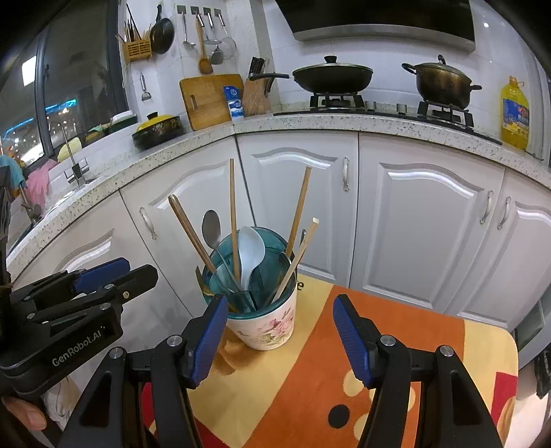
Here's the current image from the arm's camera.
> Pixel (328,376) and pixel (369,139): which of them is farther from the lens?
Pixel (369,139), I'd say.
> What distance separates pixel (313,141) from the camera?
It's 57.4 cm away.
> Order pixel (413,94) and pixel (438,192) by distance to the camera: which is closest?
Pixel (438,192), it seems.
